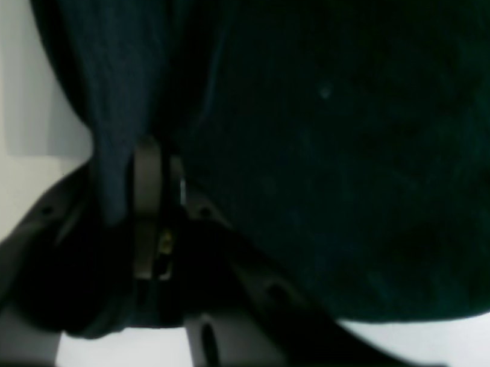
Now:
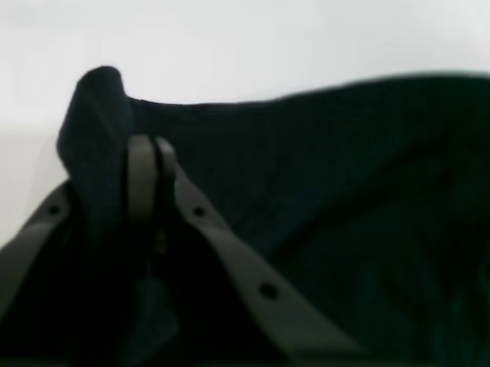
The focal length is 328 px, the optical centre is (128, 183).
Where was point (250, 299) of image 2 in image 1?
on the gripper
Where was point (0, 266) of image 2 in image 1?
on the gripper
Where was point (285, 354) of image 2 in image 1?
on the gripper
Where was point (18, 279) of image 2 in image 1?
on the gripper
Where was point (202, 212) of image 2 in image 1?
on the gripper
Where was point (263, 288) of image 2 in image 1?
on the gripper
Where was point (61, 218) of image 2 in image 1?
on the gripper
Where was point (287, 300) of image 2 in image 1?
on the gripper
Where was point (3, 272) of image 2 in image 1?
on the gripper
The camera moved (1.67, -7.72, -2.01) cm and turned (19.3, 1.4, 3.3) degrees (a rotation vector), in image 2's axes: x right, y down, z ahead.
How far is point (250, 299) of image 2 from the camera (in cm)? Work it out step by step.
Match in image 1: it moves with the camera, so can't triangulate
Depth ≈ 6.1 cm
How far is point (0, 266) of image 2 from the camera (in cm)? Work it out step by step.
Match in image 1: it moves with the camera, so can't triangulate
Depth ≈ 7.0 cm
